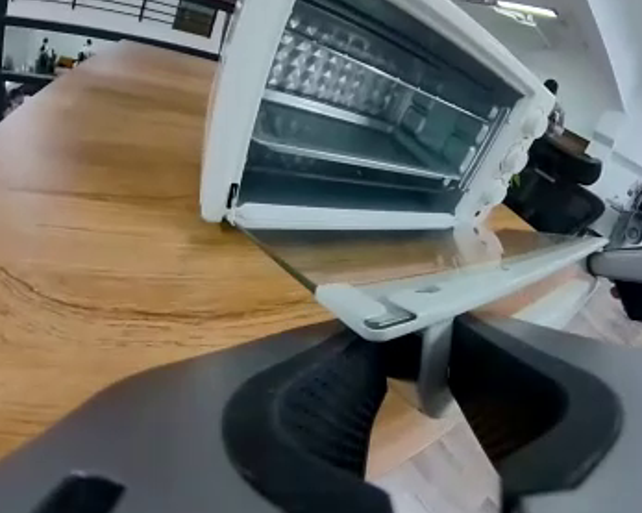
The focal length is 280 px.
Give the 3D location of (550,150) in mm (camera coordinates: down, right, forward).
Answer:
(-334, 785, 702)

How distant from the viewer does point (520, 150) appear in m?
0.317

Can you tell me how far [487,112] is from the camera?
31.4cm

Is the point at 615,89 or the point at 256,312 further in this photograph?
the point at 615,89

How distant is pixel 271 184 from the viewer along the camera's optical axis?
0.306m

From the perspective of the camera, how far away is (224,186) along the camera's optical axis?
24.0cm

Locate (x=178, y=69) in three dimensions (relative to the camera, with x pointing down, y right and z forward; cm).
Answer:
(-42.3, -38.3, 59.6)

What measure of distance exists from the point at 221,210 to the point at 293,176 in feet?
0.351

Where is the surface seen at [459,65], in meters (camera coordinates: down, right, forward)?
(-0.230, 0.160, 0.257)

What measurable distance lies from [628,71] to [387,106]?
166.47 inches

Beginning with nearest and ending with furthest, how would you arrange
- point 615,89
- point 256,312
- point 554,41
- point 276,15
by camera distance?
point 276,15 < point 256,312 < point 615,89 < point 554,41

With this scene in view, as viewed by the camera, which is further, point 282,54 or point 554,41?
point 554,41

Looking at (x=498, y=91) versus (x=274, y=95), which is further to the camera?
(x=274, y=95)

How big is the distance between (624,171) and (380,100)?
199.49 inches

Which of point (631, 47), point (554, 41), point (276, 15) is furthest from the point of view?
point (554, 41)

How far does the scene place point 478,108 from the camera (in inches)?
12.46

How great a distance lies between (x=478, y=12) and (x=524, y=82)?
627.5 cm

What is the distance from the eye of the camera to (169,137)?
37.2 cm

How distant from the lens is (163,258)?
0.792ft

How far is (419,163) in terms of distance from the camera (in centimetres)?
40.0

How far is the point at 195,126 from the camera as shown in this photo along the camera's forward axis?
418mm

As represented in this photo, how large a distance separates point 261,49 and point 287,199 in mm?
157

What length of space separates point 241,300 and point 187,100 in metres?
0.441
